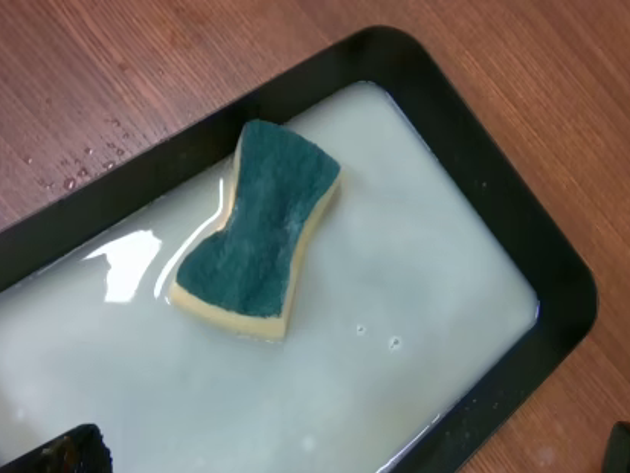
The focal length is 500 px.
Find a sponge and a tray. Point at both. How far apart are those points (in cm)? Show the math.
Sponge: at (232, 287), depth ~ 21.1 cm
Tray: at (379, 55), depth ~ 26.7 cm
Difference in the image plane ~ 14.0 cm
Depth difference = 26.7 - 21.1 = 5.6 cm
Total distance = sqrt(difference in the image plane**2 + depth difference**2) = sqrt(14.0**2 + 5.6**2) = 15.1 cm
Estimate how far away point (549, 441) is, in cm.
27.4
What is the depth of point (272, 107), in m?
0.242
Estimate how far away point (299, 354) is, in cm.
24.1
